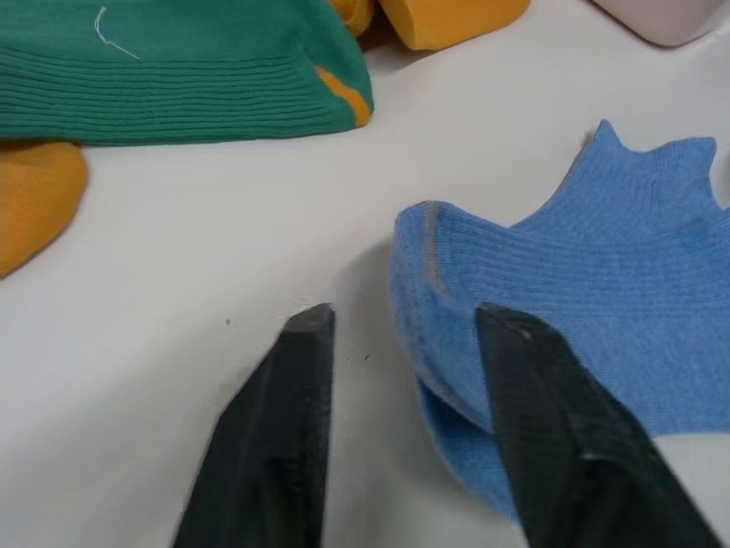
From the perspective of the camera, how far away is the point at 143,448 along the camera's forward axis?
0.374 ft

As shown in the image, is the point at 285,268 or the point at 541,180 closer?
the point at 285,268

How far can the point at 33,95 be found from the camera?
144mm

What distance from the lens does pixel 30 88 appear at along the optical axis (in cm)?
14.3

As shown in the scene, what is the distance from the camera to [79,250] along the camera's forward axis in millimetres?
139

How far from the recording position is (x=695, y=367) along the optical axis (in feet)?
0.524

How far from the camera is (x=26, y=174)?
14.3 cm

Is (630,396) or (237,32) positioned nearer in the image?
(630,396)

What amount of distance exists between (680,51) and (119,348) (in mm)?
388

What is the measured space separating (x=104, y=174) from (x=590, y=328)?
0.571ft

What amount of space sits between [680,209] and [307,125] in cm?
16.8

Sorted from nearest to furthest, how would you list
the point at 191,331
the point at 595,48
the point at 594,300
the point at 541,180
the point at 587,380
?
the point at 587,380 < the point at 191,331 < the point at 594,300 < the point at 541,180 < the point at 595,48

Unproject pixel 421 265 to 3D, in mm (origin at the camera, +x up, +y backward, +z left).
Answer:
(1, -111, -14)

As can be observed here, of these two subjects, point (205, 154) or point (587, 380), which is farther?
point (205, 154)

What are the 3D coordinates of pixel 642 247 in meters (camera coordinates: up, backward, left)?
(0.010, -0.182, -0.113)

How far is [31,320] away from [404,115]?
161 millimetres

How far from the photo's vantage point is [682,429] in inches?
5.84

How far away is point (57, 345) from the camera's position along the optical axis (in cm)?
12.3

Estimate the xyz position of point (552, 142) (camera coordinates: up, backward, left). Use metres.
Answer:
(0.062, -0.219, -0.091)

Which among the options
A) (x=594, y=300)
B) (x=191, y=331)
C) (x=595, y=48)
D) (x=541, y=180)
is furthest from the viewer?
(x=595, y=48)

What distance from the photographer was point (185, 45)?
6.89 inches

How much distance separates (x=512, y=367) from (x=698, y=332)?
0.135 metres
